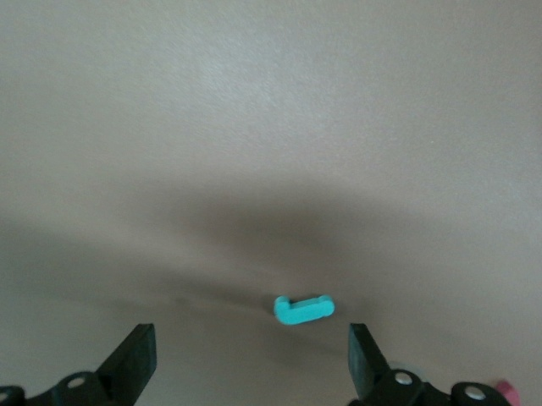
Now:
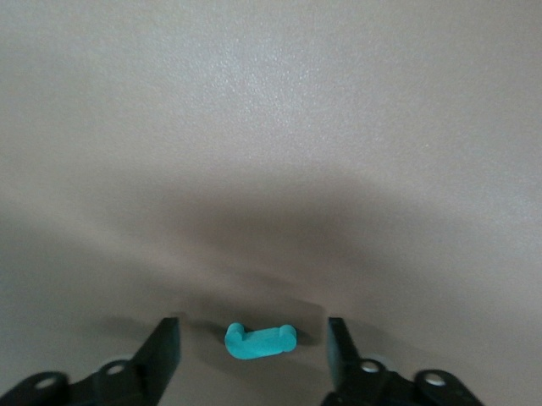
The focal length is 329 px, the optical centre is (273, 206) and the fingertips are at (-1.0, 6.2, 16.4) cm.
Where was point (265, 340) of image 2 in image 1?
[308, 308]
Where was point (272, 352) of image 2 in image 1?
[314, 317]
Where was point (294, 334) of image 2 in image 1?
[331, 302]
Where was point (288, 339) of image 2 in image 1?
[327, 306]
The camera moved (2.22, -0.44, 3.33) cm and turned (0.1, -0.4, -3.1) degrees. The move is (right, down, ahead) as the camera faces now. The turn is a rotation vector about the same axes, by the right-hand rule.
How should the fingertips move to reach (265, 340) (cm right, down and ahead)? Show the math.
Same point in image 1: (308, 308)
Lens distortion: small
Corrected for the turn = (308, 308) rotated by (-0.1, 0.4, 3.1) degrees = (305, 311)
Disparity in x = 305 - 265 = 40 px
Pixels from centre = 305 - 273 = 32 px
Depth = (focal length × move right - pixels from centre × move ahead) / disparity = (329 × 2.22 - 32 × 3.33) / 40 = (730.38 - 106.56) / 40 = 623.82 / 40 = 15.6 cm
Right of the camera = (x - centre x) × depth / focal length = (265 - 273) × 15.6 / 329 = -0.4 cm
Down from the camera = (y - centre y) × depth / focal length = (340 - 206) × 15.6 / 329 = 6.4 cm
From the fingertips = (right, down, depth) - fingertips = (-0.4, 6.4, 15.6) - (-1.0, 6.2, 16.4) = (0.6, 0.2, -0.8) cm
Is that point where the fingertips would close? yes
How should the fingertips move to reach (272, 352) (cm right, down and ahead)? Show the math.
Same point in image 1: (314, 317)
Lens distortion: small
Corrected for the turn = (314, 317) rotated by (-0.1, 0.4, 3.1) degrees = (310, 320)
Disparity in x = 310 - 272 = 38 px
Pixels from centre = 310 - 273 = 37 px
Depth = (focal length × move right - pixels from centre × move ahead) / disparity = (329 × 2.22 - 37 × 3.33) / 38 = (730.38 - 123.21) / 38 = 607.17 / 38 = 16.0 cm
Right of the camera = (x - centre x) × depth / focal length = (272 - 273) × 16.0 / 329 = 0.0 cm
Down from the camera = (y - centre y) × depth / focal length = (352 - 206) × 16.0 / 329 = 7.1 cm
From the fingertips = (right, down, depth) - fingertips = (0.0, 7.1, 16.0) - (-1.0, 6.2, 16.4) = (1.0, 0.9, -0.4) cm
Is that point where the fingertips would close? yes
